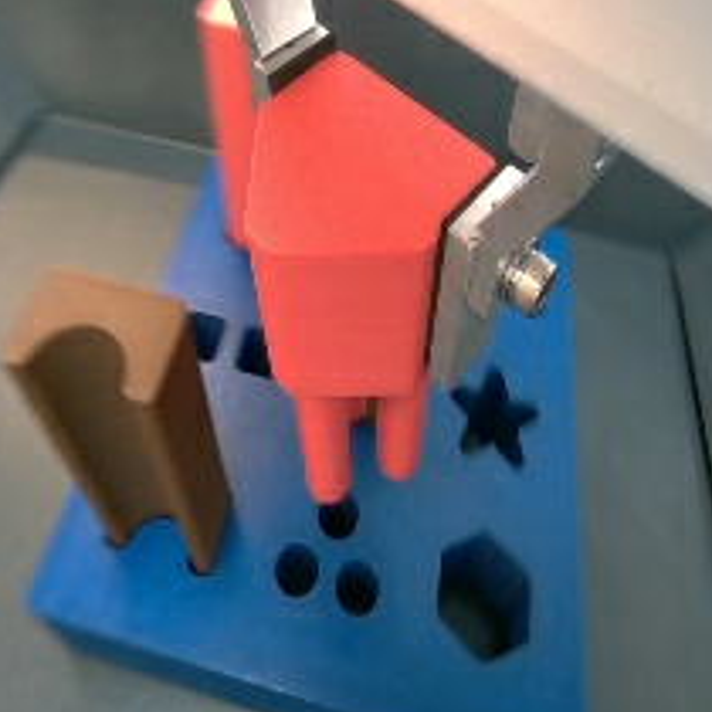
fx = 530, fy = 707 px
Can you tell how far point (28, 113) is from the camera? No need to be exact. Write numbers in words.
forty-three centimetres
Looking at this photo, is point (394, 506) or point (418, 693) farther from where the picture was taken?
point (394, 506)
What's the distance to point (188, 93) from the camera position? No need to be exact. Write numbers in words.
forty centimetres
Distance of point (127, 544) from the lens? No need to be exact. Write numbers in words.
twenty-three centimetres
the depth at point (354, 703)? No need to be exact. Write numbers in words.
twenty centimetres
